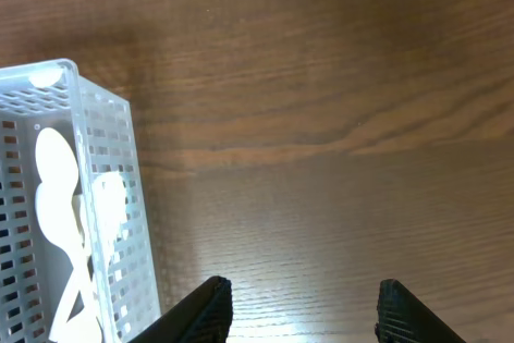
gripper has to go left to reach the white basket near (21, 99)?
Yes
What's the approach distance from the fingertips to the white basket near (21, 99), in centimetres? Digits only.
20.6
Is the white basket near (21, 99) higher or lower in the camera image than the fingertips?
Higher
